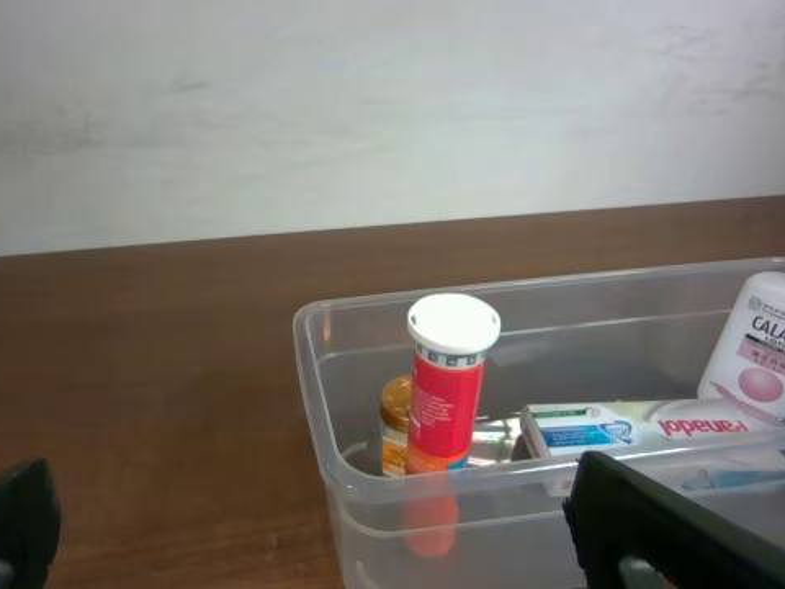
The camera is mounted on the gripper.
| closer_to_gripper the white cap at column 453, row 321 or the white spray bottle at column 777, row 352 | The white cap. |
| distance from fingertips to the container at column 609, row 334 | 11.9 inches. |
